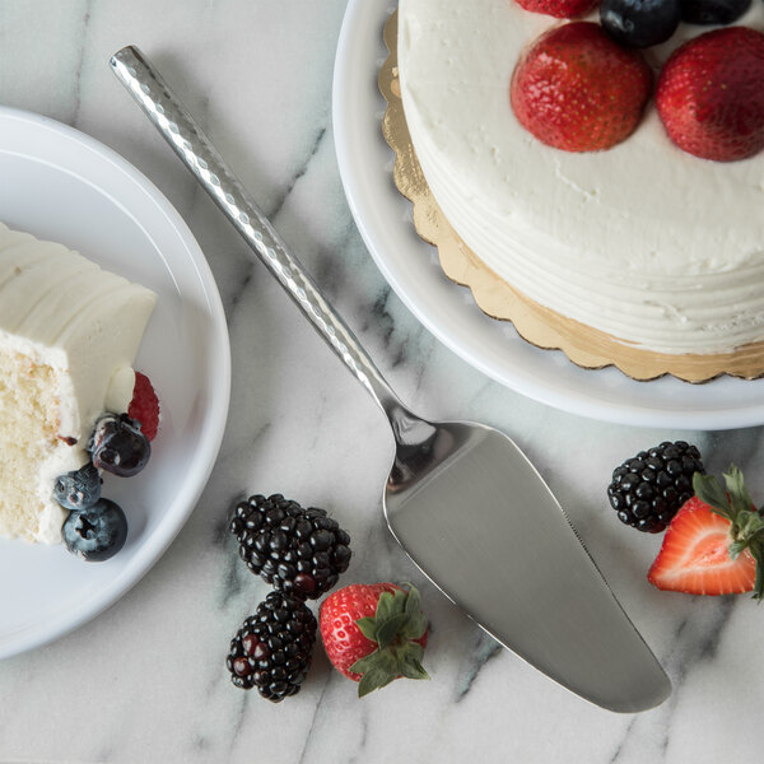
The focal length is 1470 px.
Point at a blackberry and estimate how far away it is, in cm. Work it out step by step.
Pixel: (290, 545)
Endpoints: (236, 512), (339, 573)
Size in the image = √((339 - 236)² + (573 - 512)²) = 120 px
True size ≈ 3.5 cm
Distance = focal length × true size / size in the image = 1470 × 3.5 / 120 = 42.9 cm
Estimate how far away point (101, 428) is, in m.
0.435
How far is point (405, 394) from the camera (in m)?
0.457
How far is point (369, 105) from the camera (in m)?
0.440
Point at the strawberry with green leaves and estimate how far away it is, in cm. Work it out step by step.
Pixel: (374, 633)
Endpoints: (330, 595), (428, 678)
Size in the image = √((428 - 330)² + (678 - 595)²) = 128 px
True size ≈ 3.7 cm
Distance = focal length × true size / size in the image = 1470 × 3.7 / 128 = 42.5 cm
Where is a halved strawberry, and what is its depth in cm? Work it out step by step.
Pixel: (580, 88)
Endpoints: (511, 82), (648, 94)
Size in the image = √((648 - 511)² + (94 - 82)²) = 138 px
True size ≈ 3.4 cm
Distance = focal length × true size / size in the image = 1470 × 3.4 / 138 = 36.2 cm
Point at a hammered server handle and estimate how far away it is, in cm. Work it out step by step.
Pixel: (245, 217)
Endpoints: (120, 51), (400, 415)
Size in the image = √((400 - 120)² + (415 - 51)²) = 459 px
True size ≈ 14.1 cm
Distance = focal length × true size / size in the image = 1470 × 14.1 / 459 = 45.2 cm
